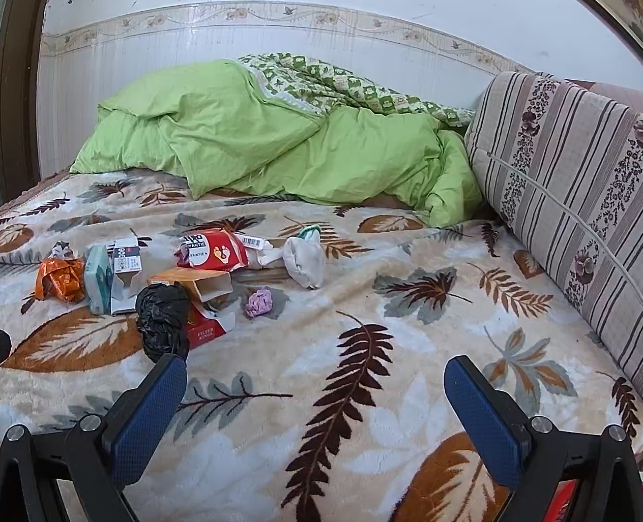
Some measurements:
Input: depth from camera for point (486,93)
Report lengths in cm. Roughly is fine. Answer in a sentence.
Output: The estimated depth of point (486,93) from the camera is 62 centimetres.
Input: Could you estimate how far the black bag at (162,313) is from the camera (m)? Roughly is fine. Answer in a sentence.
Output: The black bag at (162,313) has a depth from the camera of 0.23 metres.
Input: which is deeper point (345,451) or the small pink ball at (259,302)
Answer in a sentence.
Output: Of the two, point (345,451) and the small pink ball at (259,302), the farther is the small pink ball at (259,302).
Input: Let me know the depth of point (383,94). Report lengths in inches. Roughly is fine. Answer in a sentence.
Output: From the viewpoint of this photo, point (383,94) is 31 inches away.
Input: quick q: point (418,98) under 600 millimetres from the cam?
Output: No
